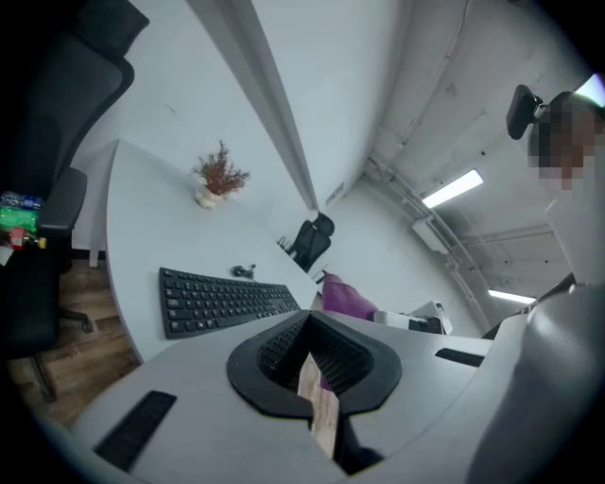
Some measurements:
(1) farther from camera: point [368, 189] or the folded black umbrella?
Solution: not in view
